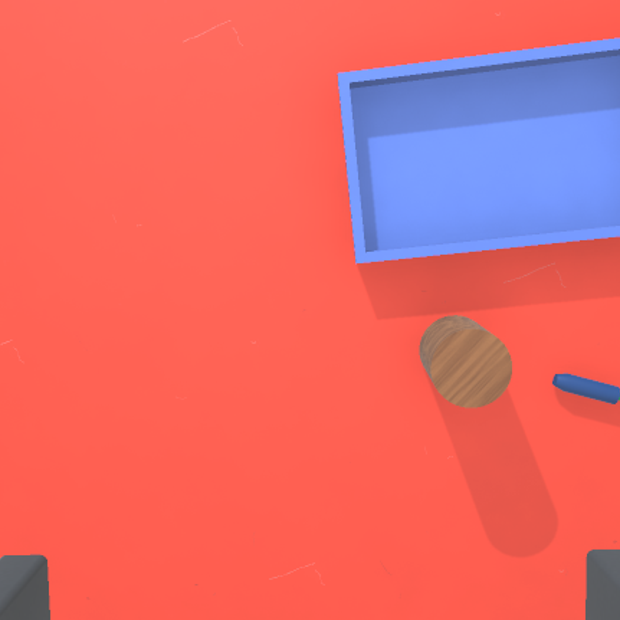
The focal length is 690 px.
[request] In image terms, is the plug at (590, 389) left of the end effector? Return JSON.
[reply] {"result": false}
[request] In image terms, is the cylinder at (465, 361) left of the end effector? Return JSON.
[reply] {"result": false}
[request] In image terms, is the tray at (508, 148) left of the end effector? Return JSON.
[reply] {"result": false}
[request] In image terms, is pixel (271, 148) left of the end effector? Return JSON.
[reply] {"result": true}
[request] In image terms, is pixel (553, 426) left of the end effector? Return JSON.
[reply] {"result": false}
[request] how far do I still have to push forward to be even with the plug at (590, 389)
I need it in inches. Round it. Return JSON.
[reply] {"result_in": 13}
